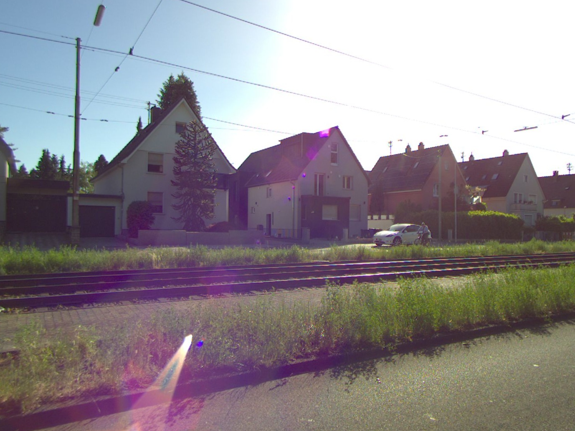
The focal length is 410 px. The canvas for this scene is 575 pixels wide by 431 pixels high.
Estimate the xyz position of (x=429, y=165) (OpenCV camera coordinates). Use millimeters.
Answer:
(15715, -5353, 46177)

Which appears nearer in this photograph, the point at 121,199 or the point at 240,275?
the point at 240,275

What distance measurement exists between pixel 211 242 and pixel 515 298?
20482 millimetres

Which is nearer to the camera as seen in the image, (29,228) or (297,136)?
(29,228)

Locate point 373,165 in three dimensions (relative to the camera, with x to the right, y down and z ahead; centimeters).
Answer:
(1137, -630, 5479)

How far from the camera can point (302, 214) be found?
118 feet

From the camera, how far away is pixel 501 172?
56021 millimetres

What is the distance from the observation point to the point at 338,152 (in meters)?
38.8

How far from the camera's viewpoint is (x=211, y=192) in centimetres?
2793

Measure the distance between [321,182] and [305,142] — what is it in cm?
401

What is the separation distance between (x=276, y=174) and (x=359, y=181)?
8.16m

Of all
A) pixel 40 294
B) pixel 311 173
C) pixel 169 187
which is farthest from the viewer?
pixel 311 173

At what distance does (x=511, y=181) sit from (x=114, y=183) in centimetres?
4872

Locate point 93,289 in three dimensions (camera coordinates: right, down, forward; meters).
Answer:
(-4.39, 1.61, 9.12)

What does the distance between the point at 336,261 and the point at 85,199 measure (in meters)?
19.6

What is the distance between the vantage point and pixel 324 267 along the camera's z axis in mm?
14641

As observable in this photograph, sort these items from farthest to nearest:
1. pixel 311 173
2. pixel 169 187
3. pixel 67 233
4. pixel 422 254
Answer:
pixel 311 173
pixel 169 187
pixel 67 233
pixel 422 254

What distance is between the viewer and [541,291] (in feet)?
24.8

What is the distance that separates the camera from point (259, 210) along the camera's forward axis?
136 feet

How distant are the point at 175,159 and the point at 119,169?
499 cm

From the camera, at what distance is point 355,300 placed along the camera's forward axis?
20.0 ft

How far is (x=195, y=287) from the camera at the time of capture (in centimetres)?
985

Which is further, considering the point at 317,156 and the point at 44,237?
the point at 317,156
